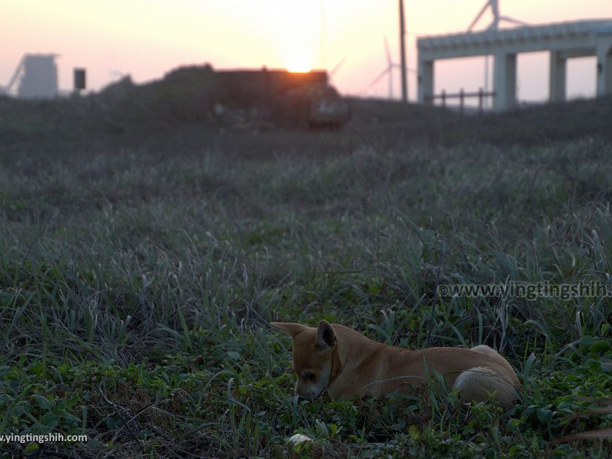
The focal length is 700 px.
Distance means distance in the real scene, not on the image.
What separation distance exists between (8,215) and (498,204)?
19.8 ft

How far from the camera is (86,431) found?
3.60 m

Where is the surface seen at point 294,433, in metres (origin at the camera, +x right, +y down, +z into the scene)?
(-0.05, 1.01, 3.48)

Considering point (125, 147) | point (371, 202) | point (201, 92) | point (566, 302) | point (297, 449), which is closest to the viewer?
point (297, 449)

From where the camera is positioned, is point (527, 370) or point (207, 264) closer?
point (527, 370)

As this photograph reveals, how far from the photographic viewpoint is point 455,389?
3360mm

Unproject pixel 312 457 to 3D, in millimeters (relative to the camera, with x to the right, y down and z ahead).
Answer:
(28, 1008, 3094)

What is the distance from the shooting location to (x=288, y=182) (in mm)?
11946

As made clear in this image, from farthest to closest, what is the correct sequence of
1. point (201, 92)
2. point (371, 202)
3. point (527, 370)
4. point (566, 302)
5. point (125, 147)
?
point (201, 92), point (125, 147), point (371, 202), point (566, 302), point (527, 370)

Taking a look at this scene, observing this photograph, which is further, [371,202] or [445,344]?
[371,202]

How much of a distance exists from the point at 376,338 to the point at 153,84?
25.4 m

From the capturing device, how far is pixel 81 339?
4968mm

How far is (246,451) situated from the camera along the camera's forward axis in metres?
3.30

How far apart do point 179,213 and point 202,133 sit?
535 inches

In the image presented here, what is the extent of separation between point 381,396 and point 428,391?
286mm

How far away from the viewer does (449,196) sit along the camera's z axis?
29.0 feet

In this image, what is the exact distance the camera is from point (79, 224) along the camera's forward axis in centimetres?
745

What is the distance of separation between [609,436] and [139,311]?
12.7 ft

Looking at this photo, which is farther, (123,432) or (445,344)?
(445,344)

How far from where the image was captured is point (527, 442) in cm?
312

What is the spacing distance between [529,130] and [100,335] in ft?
45.7

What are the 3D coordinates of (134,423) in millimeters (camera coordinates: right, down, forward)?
(-878, 991, 3590)

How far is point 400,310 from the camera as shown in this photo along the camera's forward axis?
5.27m
